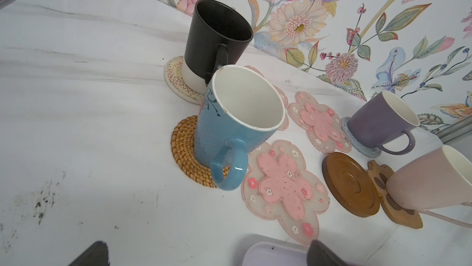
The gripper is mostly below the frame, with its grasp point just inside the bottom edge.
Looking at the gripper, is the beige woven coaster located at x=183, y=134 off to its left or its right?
left

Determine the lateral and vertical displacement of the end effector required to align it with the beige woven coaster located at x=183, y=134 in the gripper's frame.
3.0 centimeters to the left, 3.7 centimeters down

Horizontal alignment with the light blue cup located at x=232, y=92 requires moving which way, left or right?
right

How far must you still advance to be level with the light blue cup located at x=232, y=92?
17.9 centimeters

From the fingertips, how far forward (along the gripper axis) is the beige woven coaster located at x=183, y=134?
19.4 centimeters

